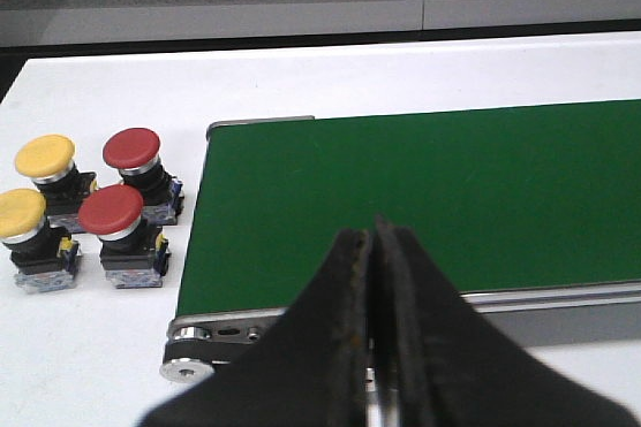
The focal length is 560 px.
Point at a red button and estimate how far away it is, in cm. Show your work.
Location: (132, 149)
Edges: (104, 148), (158, 148)
Size in the image = 158 - 104 = 54 px
Actual size ≈ 3.7 cm
Depth = focal length × actual size / size in the image = 560 × 3.7 / 54 = 38.4 cm
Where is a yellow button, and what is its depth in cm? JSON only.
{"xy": [47, 154], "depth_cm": 38.8}
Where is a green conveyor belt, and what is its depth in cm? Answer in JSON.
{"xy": [567, 195], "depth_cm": 36.4}
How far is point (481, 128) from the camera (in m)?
0.408
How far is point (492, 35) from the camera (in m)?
0.607
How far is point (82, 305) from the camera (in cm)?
38.8
